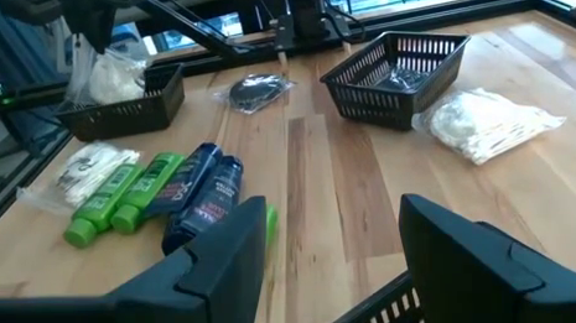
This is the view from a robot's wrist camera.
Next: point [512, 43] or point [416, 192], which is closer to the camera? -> point [416, 192]
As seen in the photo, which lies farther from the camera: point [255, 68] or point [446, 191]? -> point [255, 68]
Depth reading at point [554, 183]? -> 30.6 cm
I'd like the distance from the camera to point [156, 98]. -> 50.1 cm
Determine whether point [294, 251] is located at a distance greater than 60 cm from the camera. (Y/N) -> N
